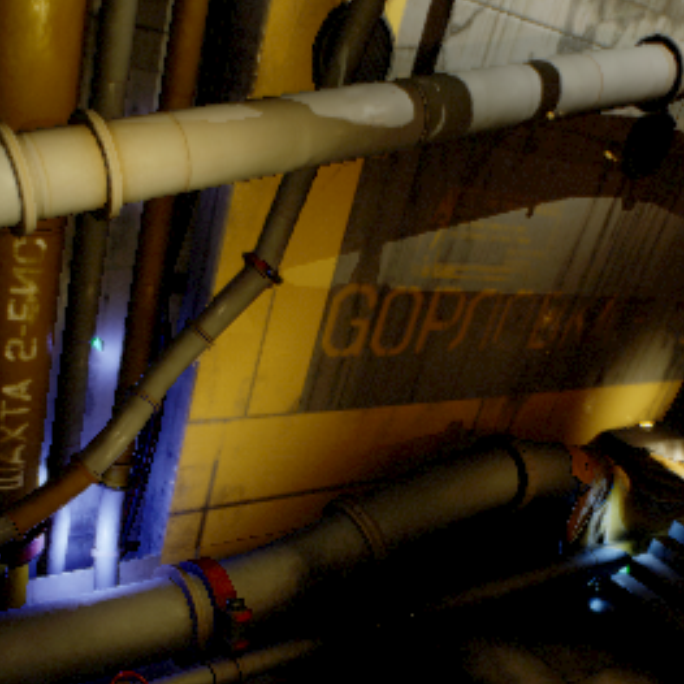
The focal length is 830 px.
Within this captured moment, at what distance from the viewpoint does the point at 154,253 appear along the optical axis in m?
7.00

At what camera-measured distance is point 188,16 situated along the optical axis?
6446mm

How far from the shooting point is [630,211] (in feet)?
35.8

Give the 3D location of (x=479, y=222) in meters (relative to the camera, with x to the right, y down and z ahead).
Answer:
(1.45, -1.19, 9.26)

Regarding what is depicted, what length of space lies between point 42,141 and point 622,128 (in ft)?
23.6

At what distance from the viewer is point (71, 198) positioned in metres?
5.06

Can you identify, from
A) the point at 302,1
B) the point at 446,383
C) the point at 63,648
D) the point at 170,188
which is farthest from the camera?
the point at 446,383

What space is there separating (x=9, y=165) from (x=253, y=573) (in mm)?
4497

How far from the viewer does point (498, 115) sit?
6.97 metres

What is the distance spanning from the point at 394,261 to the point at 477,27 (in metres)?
2.19

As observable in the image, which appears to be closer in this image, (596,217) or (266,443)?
(266,443)

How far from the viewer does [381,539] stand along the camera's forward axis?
27.4 feet

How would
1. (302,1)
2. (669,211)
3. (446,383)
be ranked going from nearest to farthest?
(302,1) → (446,383) → (669,211)

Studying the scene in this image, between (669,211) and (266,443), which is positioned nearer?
(266,443)

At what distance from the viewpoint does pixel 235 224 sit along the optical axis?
24.1ft

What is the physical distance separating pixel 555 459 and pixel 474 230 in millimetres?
3098

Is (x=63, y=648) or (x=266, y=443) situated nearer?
(x=63, y=648)

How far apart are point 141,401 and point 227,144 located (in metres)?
2.36

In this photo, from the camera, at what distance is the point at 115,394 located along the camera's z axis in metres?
7.46

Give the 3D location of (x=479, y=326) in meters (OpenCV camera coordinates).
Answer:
(1.60, -0.11, 10.03)

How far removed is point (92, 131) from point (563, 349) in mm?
7774

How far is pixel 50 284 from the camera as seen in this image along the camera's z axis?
627cm

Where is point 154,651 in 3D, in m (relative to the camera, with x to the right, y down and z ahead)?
(-1.67, 2.76, 6.98)
